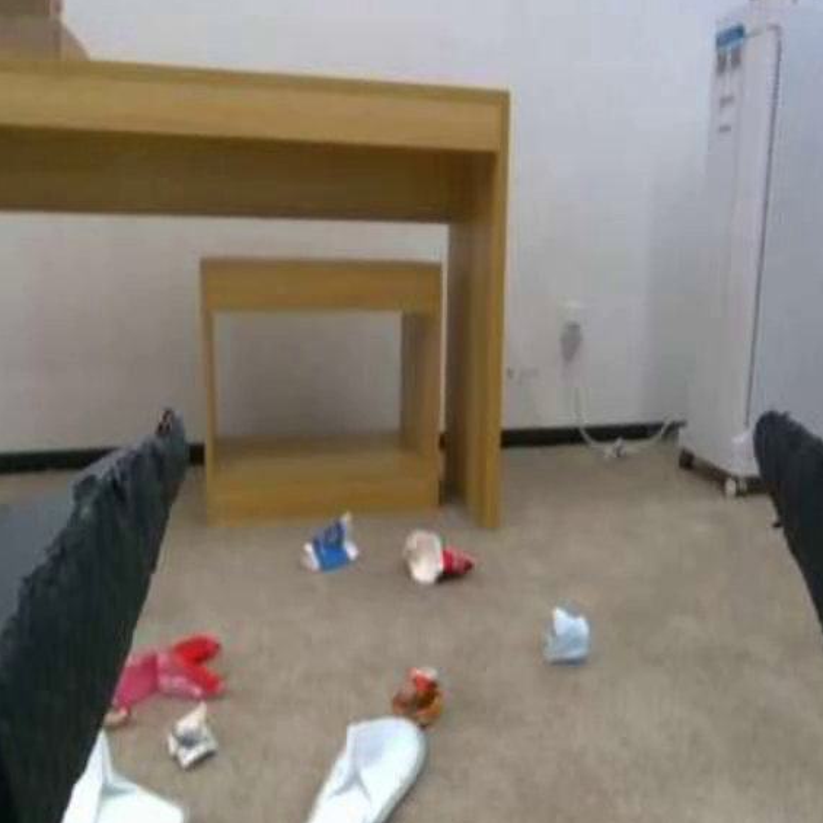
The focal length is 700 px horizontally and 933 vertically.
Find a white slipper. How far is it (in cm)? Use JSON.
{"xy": [380, 761], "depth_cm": 89.6}
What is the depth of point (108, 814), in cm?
81.8
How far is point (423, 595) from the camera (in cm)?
139.7
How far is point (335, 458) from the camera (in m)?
1.893
